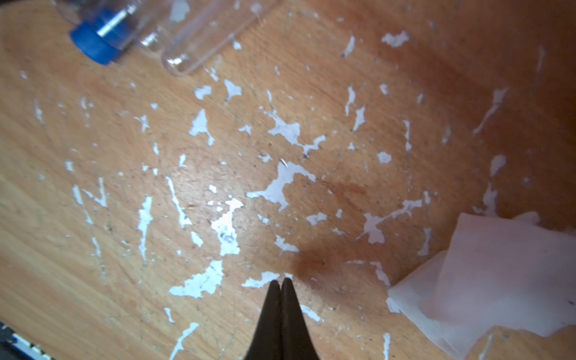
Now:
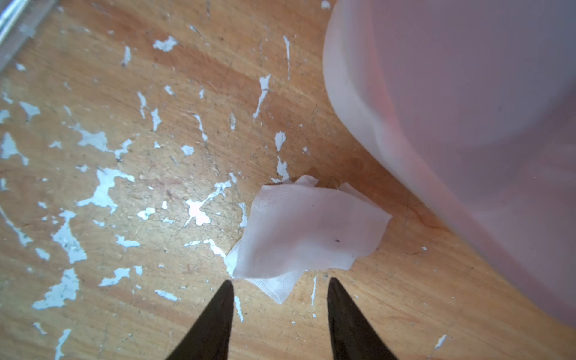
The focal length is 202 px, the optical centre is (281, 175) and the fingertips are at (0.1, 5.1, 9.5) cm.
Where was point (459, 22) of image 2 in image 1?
out of view
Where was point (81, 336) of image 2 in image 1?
[206, 333]
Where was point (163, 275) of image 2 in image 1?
[312, 290]
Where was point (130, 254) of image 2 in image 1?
[284, 259]
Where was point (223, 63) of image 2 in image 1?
[455, 67]
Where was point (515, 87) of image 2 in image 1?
out of view
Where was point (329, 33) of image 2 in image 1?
out of view
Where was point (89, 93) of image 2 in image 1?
[297, 81]
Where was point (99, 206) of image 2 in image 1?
[269, 201]
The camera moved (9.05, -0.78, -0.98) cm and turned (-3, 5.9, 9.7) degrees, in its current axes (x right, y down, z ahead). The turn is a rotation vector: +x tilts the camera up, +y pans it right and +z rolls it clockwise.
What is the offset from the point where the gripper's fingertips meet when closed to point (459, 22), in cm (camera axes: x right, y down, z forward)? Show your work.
Same point in image 1: out of view, so can't triangulate
Depth ≈ 10.2 cm
Right of the camera ≈ 9.0 cm
Down from the camera ≈ -7.2 cm
From the fingertips = (right, down, depth) − fingertips = (9.0, -7.2, 10.2) − (0.1, 5.1, 9.5) = (8.9, -12.3, 0.7) cm
Between the fingers? no
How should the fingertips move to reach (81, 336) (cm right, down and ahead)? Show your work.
Same point in image 1: (206, 333)
Lens distortion: small
Without the rotation = (206, 333) rotated by (3, -5.9, -9.7) degrees = (212, 334)
Disparity in x = 212 − 81 = 131 px
Pixels from centre = 212 − 281 = -69 px
Depth = (focal length × move right − pixels from centre × move ahead) / disparity = (202 × 9.05 − (-69) × (-0.98)) / 131 = (1828.1 − 67.62) / 131 = 1760.48 / 131 = 13.4 cm
Right of the camera ≈ -13.3 cm
Down from the camera ≈ 10.0 cm
From the fingertips = (right, down, depth) − fingertips = (-13.3, 10.0, 13.4) − (0.1, 5.1, 9.5) = (-13.4, 4.9, 3.9) cm
Between the fingers? no
